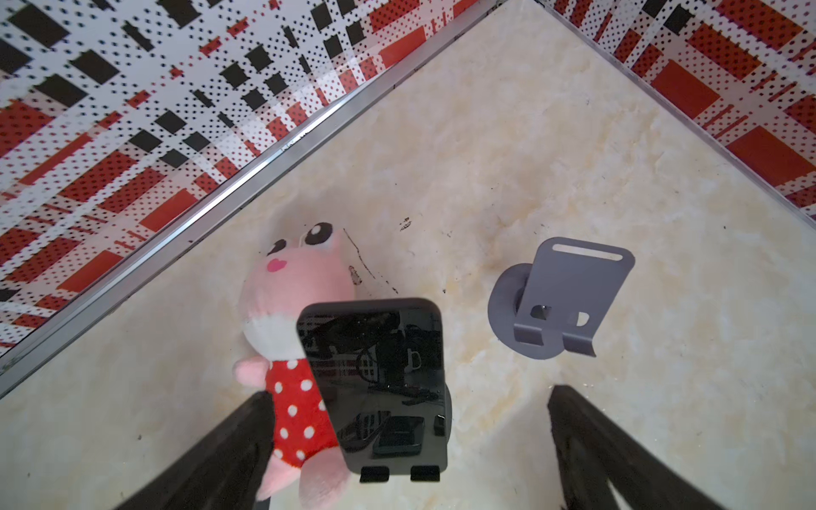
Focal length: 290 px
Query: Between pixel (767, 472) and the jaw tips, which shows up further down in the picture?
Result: Pixel (767, 472).
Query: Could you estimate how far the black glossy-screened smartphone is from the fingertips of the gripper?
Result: 6.8 cm.
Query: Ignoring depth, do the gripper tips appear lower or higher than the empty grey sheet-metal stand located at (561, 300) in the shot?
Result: Lower.
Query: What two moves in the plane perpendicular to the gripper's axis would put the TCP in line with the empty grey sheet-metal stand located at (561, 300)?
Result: Right 10.9 cm and down 3.6 cm.
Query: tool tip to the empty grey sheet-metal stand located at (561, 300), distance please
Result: 15.6 cm.
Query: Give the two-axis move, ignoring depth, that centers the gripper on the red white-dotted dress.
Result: Left 8.8 cm and down 12.0 cm.
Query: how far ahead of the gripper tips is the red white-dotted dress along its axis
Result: 7.8 cm.
